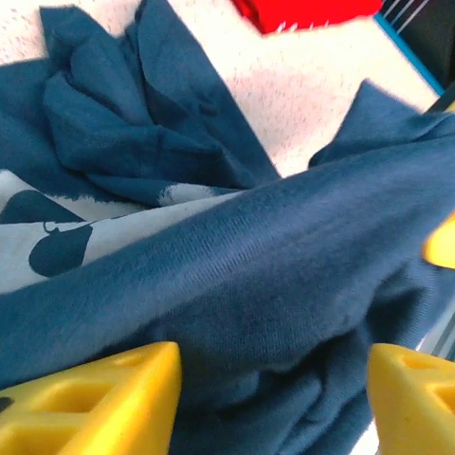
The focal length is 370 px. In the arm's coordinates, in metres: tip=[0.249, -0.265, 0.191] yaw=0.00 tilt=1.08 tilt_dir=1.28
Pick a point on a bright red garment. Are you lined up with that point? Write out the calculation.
Bright red garment: at (269, 14)
Where the gripper would land, going straight down: (265, 365)
Offset right in the image ≈ 0.063 m
Offset up in the image ≈ 0.414 m
Image right, in the arm's axes = (cos(yaw), sin(yaw)) = (cos(0.00), sin(0.00)) = (1.000, 0.000)
Image up, in the arm's axes = (-sin(yaw), cos(yaw)) = (0.000, 1.000)
Move = offset right × image right + offset up × image up = 0.063 × (1.000, 0.000) + 0.414 × (0.000, 1.000) = (0.063, 0.414) m
Goal = tip + move = (0.249, -0.265) + (0.063, 0.414) = (0.312, 0.149) m
Length of the move = √(0.063² + 0.414²) = 0.419 m
Lined up (within 0.02 m)? 0.419 ≥ 0.02, so no
